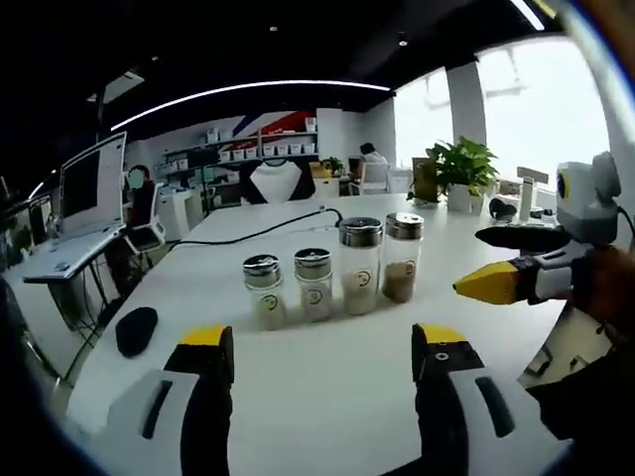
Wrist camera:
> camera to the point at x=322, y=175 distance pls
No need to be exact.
10 ft
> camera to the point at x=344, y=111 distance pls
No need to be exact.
16 ft
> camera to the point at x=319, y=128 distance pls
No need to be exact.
16 ft
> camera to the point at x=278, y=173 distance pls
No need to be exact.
4 ft
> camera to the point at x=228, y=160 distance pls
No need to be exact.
15 ft
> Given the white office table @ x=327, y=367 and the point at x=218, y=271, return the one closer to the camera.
the white office table @ x=327, y=367
